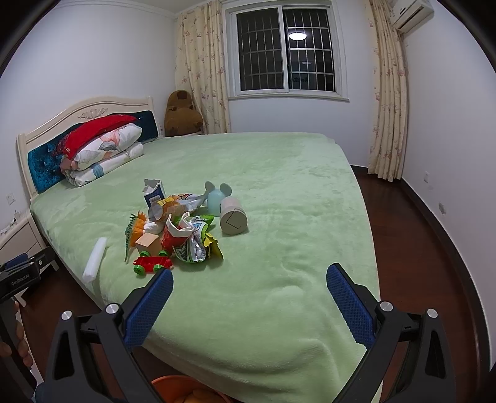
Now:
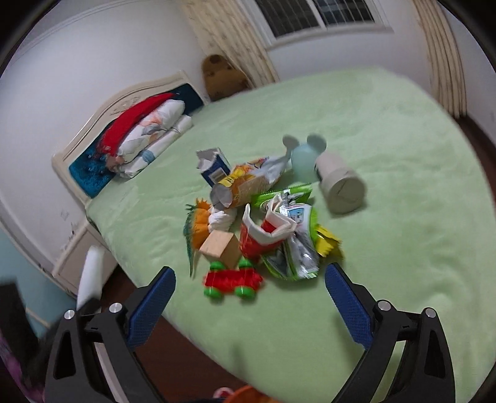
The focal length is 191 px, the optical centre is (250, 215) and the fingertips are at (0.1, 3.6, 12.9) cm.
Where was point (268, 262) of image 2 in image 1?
[177, 252]
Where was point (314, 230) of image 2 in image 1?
[204, 233]
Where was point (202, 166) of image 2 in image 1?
[146, 191]
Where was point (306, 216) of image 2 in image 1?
[201, 226]
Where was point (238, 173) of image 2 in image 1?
[169, 199]
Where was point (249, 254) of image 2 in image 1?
[166, 246]
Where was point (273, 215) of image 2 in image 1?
[182, 221]
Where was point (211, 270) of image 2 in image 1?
[140, 255]
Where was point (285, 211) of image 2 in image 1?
[191, 223]
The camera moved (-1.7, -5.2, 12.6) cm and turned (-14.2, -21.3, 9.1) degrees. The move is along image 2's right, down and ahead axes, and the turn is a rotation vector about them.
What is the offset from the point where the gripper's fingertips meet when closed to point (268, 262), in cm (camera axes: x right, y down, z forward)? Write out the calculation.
Same point in image 1: (177, 252)
Lens distortion: small
With the camera's turn undone = (177, 252) rotated by (14.2, 21.3, -9.1) degrees = (254, 208)
Disparity in y = 208 - 262 = -54 px
Pixels from centre = 208 - 215 = -7 px
Depth = (focal length × move down - pixels from centre × move ahead) / disparity = (191 × (-5.2) - (-7) × 12.6) / (-54) = (-993.2 - (-88.2)) / (-54) = -905 / (-54) = 16.8 cm
Right of the camera = (x - centre x) × depth / focal length = (268 - 250) × 16.8 / 191 = 1.6 cm
Down from the camera = (y - centre y) × depth / focal length = (262 - 215) × 16.8 / 191 = 4.1 cm
From the fingertips = (right, down, depth) - fingertips = (1.6, 4.1, 16.8) - (0.1, 3.6, 12.9) = (1.5, 0.5, 3.9) cm
Between the fingers? no
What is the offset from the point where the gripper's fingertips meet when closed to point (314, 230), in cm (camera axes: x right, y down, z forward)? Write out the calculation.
Same point in image 1: (204, 233)
Lens distortion: small
With the camera's turn undone = (204, 233) rotated by (14.2, 21.3, -9.1) degrees = (276, 186)
Disparity in y = 186 - 230 = -44 px
Pixels from centre = 186 - 215 = -29 px
Depth = (focal length × move down - pixels from centre × move ahead) / disparity = (191 × (-5.2) - (-29) × 12.6) / (-44) = (-993.2 - (-365.4)) / (-44) = -627.8 / (-44) = 14.3 cm
Right of the camera ≈ 5.0 cm
Down from the camera ≈ 1.2 cm
From the fingertips = (right, down, depth) - fingertips = (5.0, 1.2, 14.3) - (0.1, 3.6, 12.9) = (4.9, -2.4, 1.4) cm
Between the fingers? no
